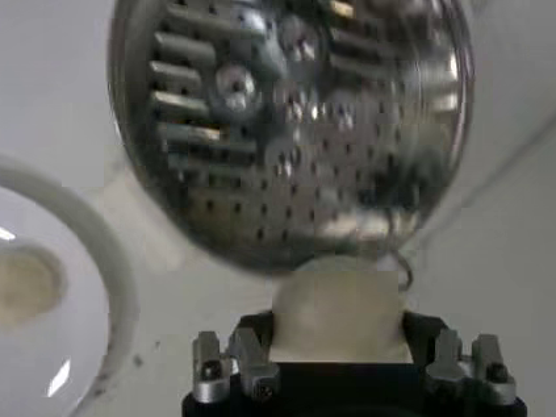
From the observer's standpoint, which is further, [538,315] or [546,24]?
[538,315]

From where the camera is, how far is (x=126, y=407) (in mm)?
546

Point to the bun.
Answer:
(338, 308)

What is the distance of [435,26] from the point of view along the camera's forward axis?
1.230ft

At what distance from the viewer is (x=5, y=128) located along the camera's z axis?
1.530 feet

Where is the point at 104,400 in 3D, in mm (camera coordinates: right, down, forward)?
(-210, 234, 537)

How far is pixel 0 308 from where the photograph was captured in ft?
1.599

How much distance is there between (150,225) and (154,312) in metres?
0.108

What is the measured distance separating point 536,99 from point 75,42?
0.653 metres

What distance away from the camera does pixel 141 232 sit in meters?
0.519

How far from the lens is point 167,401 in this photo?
559mm

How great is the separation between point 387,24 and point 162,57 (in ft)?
0.675

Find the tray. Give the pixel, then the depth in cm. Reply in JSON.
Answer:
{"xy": [289, 109], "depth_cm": 40.1}

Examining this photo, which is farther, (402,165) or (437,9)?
(402,165)

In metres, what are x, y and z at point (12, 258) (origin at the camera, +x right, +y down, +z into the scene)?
(-0.281, 0.054, 0.482)

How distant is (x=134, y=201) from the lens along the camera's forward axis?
1.675 ft

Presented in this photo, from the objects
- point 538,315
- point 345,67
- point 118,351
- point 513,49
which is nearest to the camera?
point 345,67

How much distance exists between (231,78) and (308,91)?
0.071 meters

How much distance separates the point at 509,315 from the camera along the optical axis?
678mm
